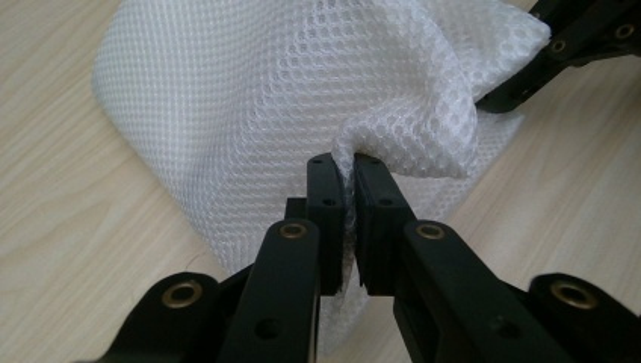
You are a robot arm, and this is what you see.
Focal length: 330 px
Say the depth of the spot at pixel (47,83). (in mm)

It's roughly 207 millimetres from the lens.

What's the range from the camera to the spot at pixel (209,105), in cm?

Close to 15.9 centimetres.

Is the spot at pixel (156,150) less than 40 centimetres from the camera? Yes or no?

yes

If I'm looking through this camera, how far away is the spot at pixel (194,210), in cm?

Maybe 15.6 centimetres.

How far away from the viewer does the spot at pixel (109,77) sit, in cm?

I'd say 17.8 centimetres.

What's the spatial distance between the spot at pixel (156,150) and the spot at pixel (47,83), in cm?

10.6 centimetres

